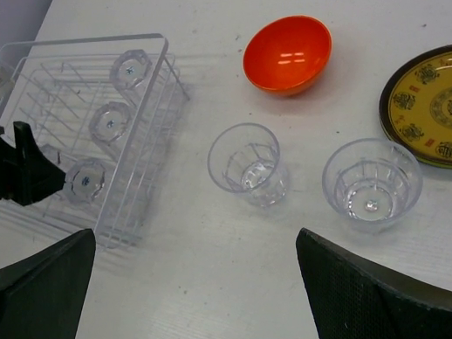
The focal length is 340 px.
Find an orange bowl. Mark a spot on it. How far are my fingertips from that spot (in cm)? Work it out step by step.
Where the fingertips would meet: pixel (193, 224), depth ~ 14.9 cm
Orange bowl: pixel (287, 55), depth ~ 46.7 cm
Ahead = object depth - fingertip depth = 46.7 - 14.9 = 31.8 cm
Right of the fingertips ~ 12.6 cm
Down from the fingertips ~ -19.2 cm
Distance = sqrt(ahead**2 + right**2 + down**2) = sqrt(31.8**2 + 12.6**2 + (-19.2)**2) = 39.2 cm
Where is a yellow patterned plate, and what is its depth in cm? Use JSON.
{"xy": [425, 98], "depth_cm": 38.3}
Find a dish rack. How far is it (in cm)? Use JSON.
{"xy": [111, 76], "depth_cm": 48.7}
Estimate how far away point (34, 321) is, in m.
0.095
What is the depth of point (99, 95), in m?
0.659
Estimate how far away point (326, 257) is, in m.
0.115
